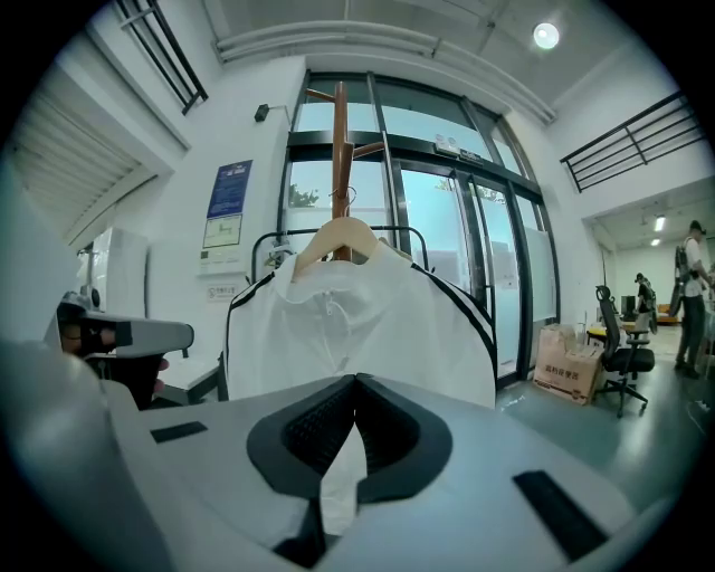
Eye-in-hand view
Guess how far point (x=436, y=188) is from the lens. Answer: 1.497 metres
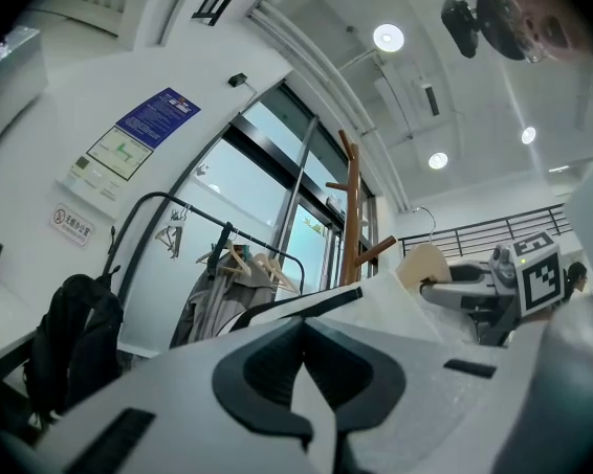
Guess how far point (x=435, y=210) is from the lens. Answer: 4.074 metres
